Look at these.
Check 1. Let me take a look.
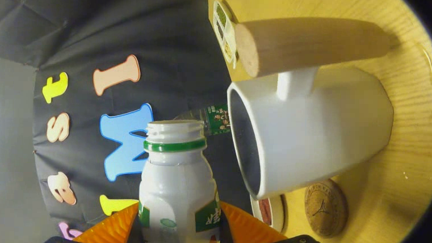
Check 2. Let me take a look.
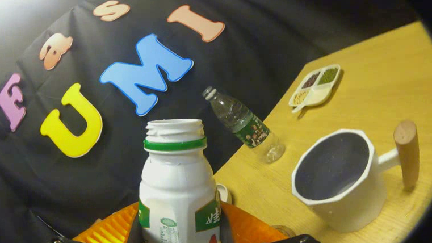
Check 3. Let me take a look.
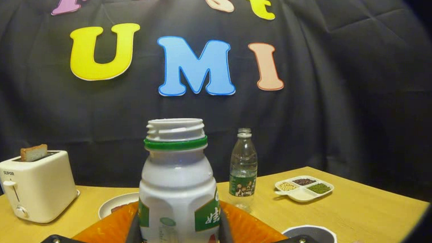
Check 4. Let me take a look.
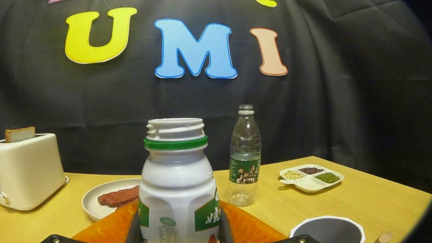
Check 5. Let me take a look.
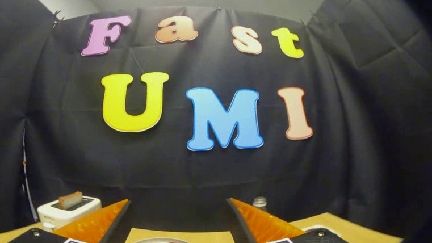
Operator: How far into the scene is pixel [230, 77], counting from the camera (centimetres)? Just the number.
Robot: 83.0
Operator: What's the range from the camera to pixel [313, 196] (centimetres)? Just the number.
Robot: 77.6
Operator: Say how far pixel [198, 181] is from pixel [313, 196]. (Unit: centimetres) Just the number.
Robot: 59.8
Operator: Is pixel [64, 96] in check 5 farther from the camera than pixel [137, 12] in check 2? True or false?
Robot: False
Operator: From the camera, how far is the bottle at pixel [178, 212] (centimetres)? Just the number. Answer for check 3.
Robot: 8.8
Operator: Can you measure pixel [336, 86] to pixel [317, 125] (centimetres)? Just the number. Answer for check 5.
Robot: 31.2
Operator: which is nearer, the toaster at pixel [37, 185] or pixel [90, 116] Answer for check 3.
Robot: toaster at pixel [37, 185]
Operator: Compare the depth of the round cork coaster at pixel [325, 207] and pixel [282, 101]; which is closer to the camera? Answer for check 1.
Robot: pixel [282, 101]
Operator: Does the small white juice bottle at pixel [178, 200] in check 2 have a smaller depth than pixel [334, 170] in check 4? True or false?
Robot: True
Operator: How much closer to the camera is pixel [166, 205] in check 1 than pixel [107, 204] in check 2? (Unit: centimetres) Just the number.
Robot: 49.5
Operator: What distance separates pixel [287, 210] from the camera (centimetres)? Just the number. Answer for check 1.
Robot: 26.1
